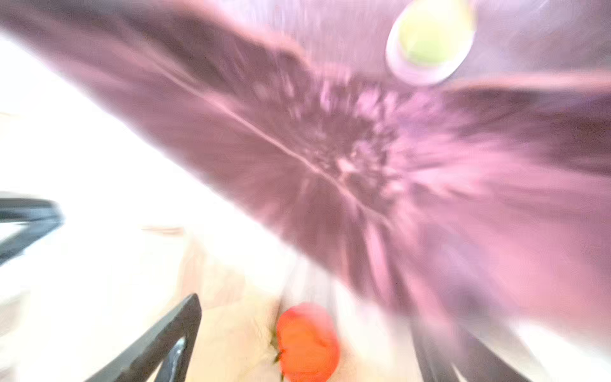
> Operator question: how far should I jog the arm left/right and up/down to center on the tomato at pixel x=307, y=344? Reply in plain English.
Go 0.7cm right and 13.3cm down.
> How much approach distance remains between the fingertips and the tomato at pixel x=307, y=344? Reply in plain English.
Approx. 5.8cm.
